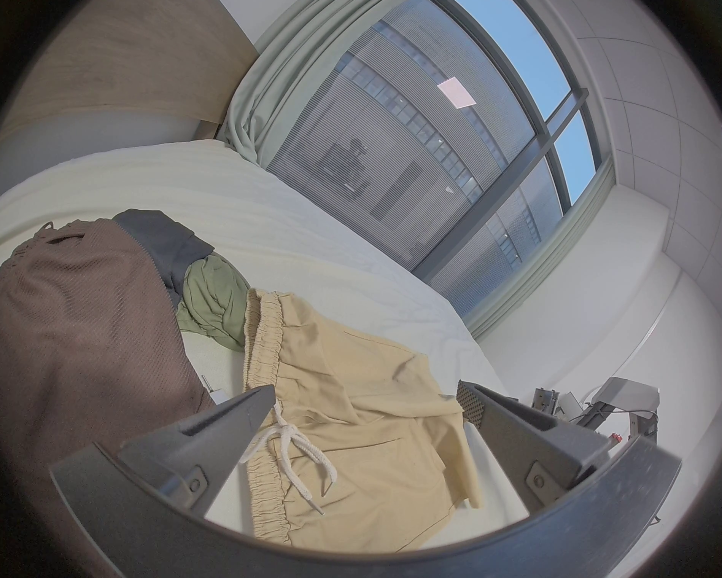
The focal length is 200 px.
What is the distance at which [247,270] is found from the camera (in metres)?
0.31

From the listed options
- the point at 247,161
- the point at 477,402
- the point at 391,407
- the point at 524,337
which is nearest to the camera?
the point at 477,402

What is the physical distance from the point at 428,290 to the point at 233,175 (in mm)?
1224

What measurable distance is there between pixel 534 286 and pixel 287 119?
2.34 metres

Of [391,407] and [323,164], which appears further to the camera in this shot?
[323,164]

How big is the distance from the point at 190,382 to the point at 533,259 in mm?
2153

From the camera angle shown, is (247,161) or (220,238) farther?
(247,161)

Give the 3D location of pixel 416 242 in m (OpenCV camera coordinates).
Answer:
(0.418, -0.351, 1.440)

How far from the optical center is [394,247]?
143.6 centimetres

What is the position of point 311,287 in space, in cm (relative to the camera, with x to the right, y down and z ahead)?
(-10.4, -0.4, 40.8)

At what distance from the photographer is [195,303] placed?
0.18m

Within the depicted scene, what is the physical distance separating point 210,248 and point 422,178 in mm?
1286

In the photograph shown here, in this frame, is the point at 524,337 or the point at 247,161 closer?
the point at 247,161

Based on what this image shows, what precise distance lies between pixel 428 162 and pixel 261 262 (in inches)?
48.35

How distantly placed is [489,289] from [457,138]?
1358 millimetres

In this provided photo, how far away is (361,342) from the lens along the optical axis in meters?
0.39

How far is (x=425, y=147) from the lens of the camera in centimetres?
102.9

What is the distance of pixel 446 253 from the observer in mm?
1376

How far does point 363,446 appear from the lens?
0.21 m

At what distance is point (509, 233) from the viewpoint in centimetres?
139.1

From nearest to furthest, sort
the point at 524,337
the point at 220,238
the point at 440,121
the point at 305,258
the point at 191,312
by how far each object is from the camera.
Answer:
1. the point at 191,312
2. the point at 220,238
3. the point at 305,258
4. the point at 440,121
5. the point at 524,337

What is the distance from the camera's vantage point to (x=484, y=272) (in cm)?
157.9

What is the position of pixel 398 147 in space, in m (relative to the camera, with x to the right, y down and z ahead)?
(0.224, -0.846, 1.013)
